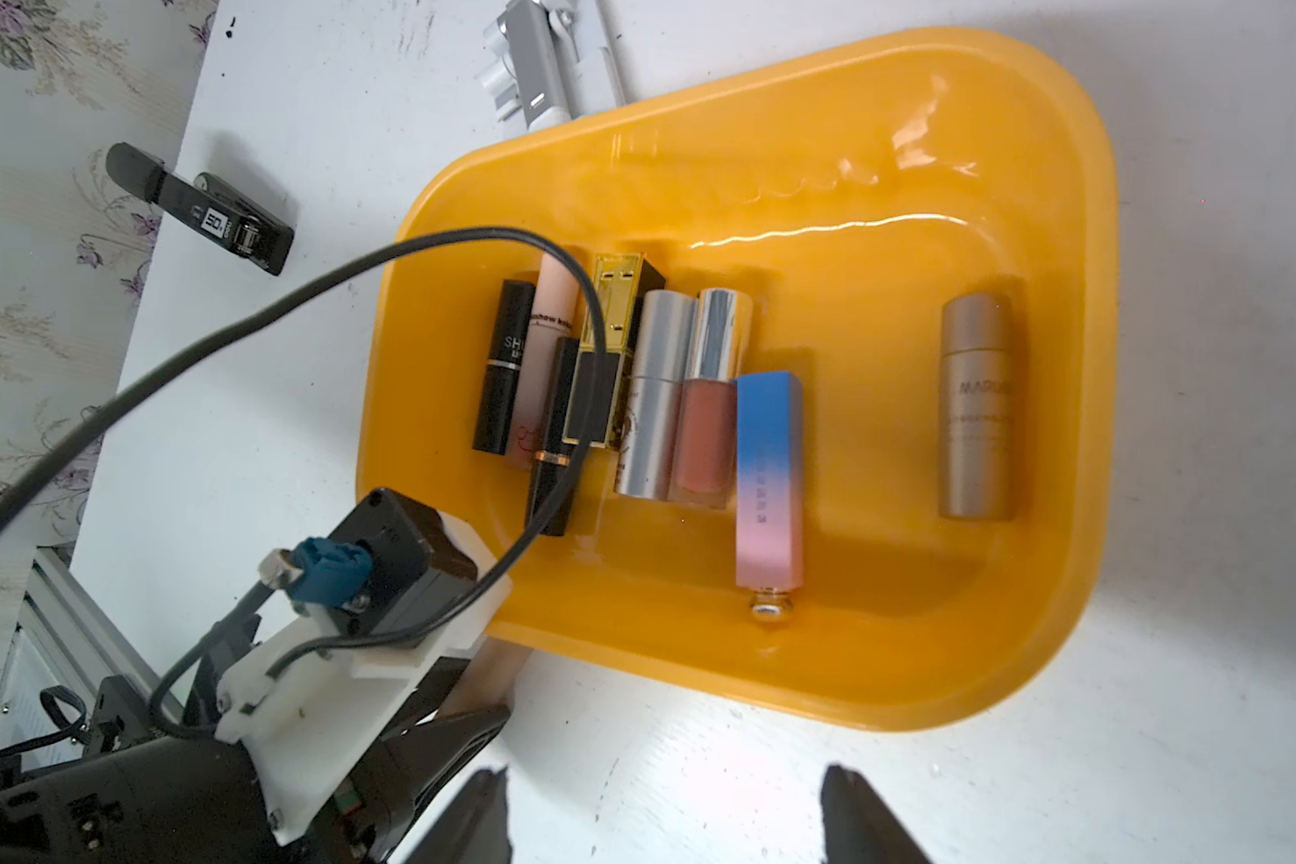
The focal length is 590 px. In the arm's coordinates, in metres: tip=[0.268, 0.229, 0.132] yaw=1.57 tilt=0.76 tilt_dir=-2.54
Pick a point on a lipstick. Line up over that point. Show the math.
Lipstick: at (768, 395)
Spot straight below the gripper: (783, 708)
Offset right in the image ~ -0.012 m
Offset up in the image ~ 0.089 m
Image right, in the arm's axes = (cos(yaw), sin(yaw)) = (cos(1.57), sin(1.57)) = (0.001, 1.000)
Image up, in the arm's axes = (-sin(yaw), cos(yaw)) = (-1.000, 0.001)
Move = offset right * image right + offset up * image up = -0.012 * (0.001, 1.000) + 0.089 * (-1.000, 0.001) = (-0.089, -0.012) m
New position = tip + move = (0.268, 0.229) + (-0.089, -0.012) = (0.179, 0.217) m
Distance to move = sqrt((-0.089)**2 + (-0.012)**2) = 0.090 m
Already lined up (within 0.02 m)? 0.090 >= 0.02, so no
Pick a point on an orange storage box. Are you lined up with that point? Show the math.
Orange storage box: at (885, 175)
Spot straight below the gripper: (783, 708)
Offset right in the image ~ 0.028 m
Offset up in the image ~ 0.154 m
Image right, in the arm's axes = (cos(yaw), sin(yaw)) = (cos(1.57), sin(1.57)) = (0.001, 1.000)
Image up, in the arm's axes = (-sin(yaw), cos(yaw)) = (-1.000, 0.001)
Move = offset right * image right + offset up * image up = 0.028 * (0.001, 1.000) + 0.154 * (-1.000, 0.001) = (-0.154, 0.028) m
New position = tip + move = (0.268, 0.229) + (-0.154, 0.028) = (0.114, 0.257) m
Distance to move = sqrt((-0.154)**2 + 0.028**2) = 0.157 m
Lined up (within 0.02 m)? 0.157 >= 0.02, so no
